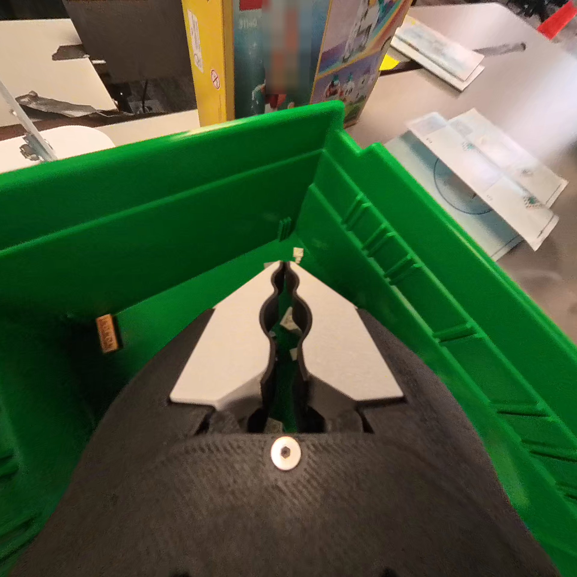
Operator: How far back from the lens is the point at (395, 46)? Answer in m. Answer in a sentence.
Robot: The point at (395, 46) sits about 0.397 m away.
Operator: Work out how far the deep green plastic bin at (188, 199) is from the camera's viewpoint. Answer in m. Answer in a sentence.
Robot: Its depth is about 0.122 m.
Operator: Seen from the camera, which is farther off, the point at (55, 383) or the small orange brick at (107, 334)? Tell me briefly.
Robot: Farther: the small orange brick at (107, 334)
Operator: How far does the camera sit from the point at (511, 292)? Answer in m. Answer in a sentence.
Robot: The depth is 0.101 m.
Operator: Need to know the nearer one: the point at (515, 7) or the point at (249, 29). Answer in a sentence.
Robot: The nearer one is the point at (249, 29).
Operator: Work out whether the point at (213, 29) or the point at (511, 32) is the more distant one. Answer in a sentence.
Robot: The point at (511, 32) is the farther one.
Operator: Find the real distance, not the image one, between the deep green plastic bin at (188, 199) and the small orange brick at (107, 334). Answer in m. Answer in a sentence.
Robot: That's roughly 0.099 m.
